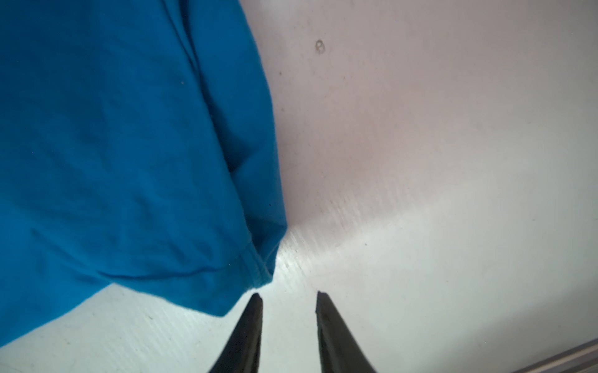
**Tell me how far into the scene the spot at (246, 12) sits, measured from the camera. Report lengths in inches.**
3.9 inches

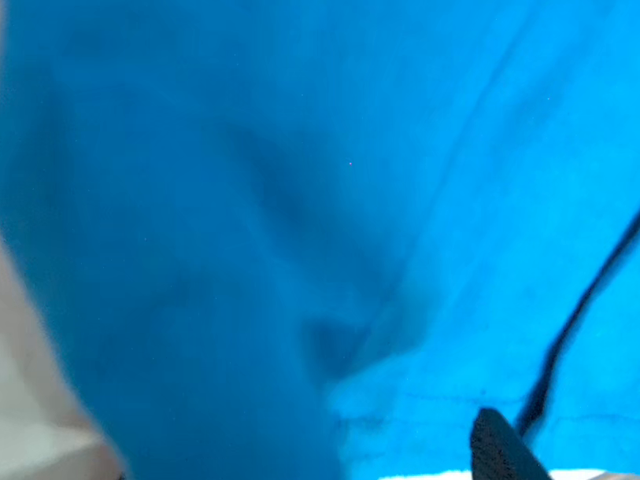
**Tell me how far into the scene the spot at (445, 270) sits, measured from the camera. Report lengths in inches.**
4.1 inches

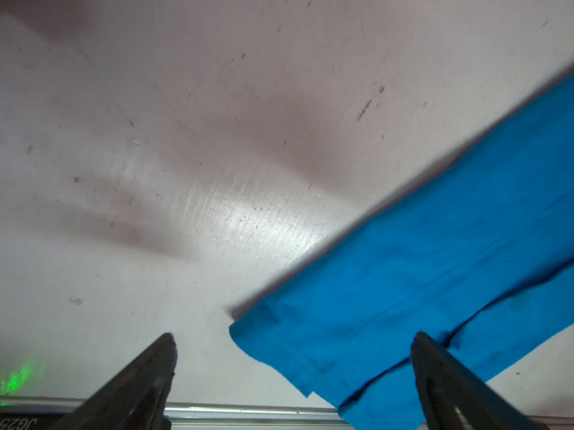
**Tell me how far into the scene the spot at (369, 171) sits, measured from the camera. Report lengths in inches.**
5.0 inches

